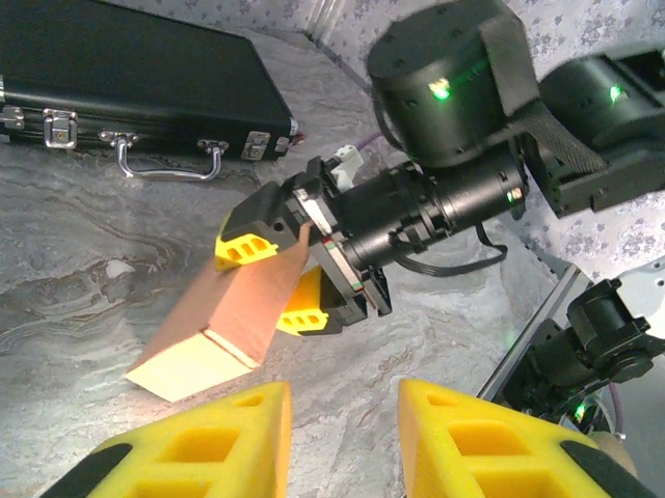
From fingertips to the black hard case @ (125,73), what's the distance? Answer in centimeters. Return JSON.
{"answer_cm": 44.1}

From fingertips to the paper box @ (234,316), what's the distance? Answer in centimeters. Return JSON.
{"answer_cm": 16.7}

